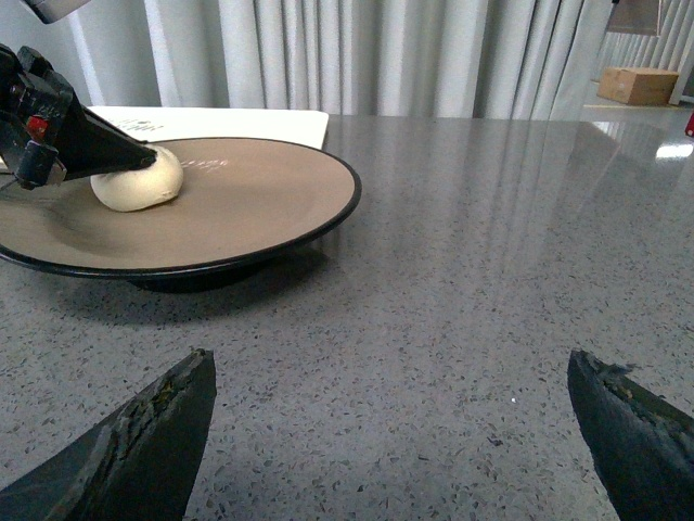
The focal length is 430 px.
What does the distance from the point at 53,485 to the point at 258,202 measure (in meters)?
0.268

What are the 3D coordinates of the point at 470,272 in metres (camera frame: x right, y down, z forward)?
(0.080, 0.005, 0.283)

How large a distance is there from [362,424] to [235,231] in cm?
15.7

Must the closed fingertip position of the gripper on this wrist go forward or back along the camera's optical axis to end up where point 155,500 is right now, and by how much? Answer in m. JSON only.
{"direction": "back", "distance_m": 0.023}

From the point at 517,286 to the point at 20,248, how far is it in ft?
0.887

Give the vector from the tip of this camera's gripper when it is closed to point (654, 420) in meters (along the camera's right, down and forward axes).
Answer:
(0.046, 0.005, -0.026)

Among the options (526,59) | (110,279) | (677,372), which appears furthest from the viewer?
(526,59)

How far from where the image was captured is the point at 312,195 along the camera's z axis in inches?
11.76

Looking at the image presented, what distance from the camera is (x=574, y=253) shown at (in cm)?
31.0

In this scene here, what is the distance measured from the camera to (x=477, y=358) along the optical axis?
0.212 meters

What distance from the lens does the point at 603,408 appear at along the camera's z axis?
87 millimetres

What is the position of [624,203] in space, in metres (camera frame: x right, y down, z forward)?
(0.255, -0.058, 0.395)

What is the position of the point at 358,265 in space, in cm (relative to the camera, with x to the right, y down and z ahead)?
(0.7, 0.0, 28.9)

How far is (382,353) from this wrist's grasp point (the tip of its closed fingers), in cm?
11.6

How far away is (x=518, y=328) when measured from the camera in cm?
23.4

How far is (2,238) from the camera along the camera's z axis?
0.207m

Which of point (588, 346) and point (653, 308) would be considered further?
point (653, 308)

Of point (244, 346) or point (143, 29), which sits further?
point (143, 29)

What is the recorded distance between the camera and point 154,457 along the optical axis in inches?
2.97

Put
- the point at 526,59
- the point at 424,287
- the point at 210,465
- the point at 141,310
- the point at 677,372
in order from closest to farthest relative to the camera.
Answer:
1. the point at 210,465
2. the point at 677,372
3. the point at 141,310
4. the point at 424,287
5. the point at 526,59

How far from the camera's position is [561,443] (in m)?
0.171

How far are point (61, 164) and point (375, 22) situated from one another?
560 millimetres

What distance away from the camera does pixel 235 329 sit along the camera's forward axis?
0.228 metres

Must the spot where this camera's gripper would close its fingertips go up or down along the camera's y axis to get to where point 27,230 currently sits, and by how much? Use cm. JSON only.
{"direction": "up", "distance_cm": 4.1}

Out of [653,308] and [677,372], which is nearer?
[677,372]

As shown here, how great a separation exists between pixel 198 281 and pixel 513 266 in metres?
0.206

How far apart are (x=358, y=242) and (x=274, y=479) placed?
19.0 cm
